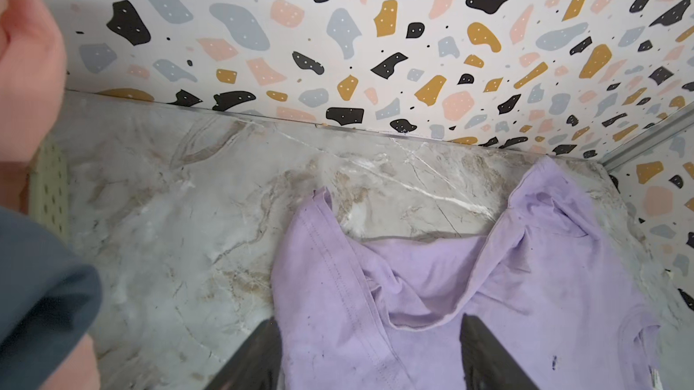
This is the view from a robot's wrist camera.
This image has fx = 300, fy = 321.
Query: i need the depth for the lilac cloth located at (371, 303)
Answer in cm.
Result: around 31.5 cm
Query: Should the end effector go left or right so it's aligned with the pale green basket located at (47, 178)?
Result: left
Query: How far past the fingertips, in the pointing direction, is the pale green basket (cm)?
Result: around 12.7 cm
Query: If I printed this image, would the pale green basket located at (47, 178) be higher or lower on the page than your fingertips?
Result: higher
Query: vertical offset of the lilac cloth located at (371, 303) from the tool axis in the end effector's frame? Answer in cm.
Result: down: 17.3 cm
